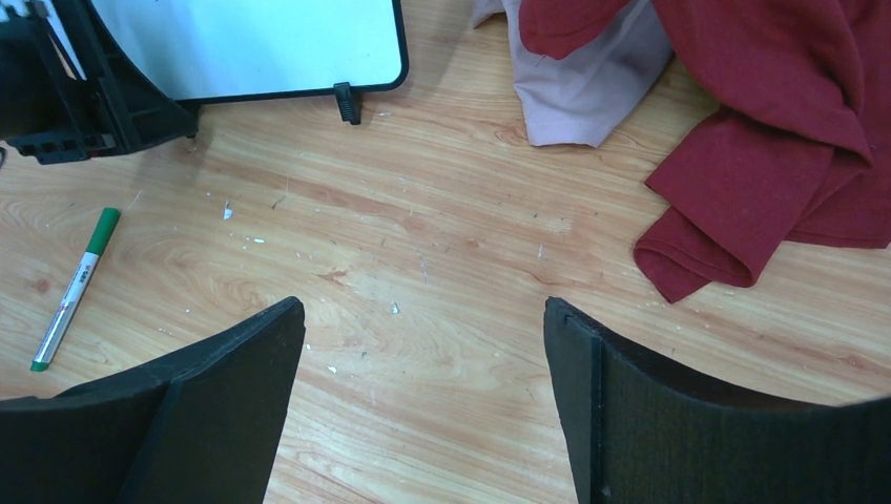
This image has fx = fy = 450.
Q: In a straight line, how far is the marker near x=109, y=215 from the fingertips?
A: The marker is 37.5 cm away.
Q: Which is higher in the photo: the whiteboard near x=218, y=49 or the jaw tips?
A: In the photo, the whiteboard near x=218, y=49 appears higher than the jaw tips.
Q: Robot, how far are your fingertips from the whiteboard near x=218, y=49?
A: I estimate 33.3 cm.
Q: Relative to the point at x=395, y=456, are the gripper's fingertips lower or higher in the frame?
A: The gripper's fingertips are higher in the frame.
